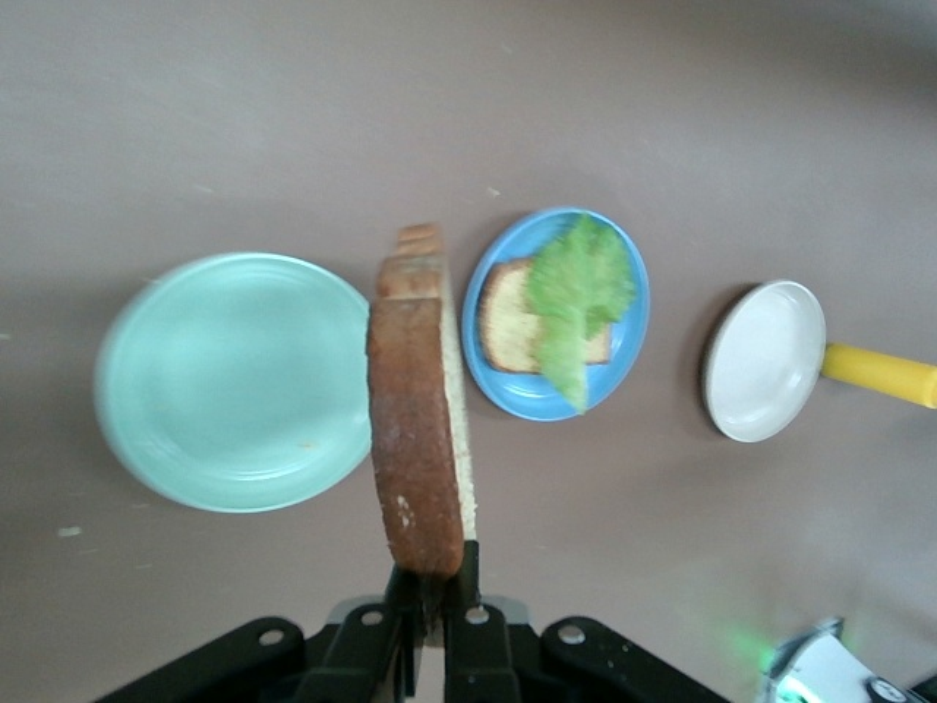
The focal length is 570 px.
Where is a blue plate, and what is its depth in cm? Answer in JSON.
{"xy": [232, 380], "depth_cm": 42.6}
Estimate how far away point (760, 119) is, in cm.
60.3
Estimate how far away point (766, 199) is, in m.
0.638
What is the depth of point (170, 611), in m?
0.455
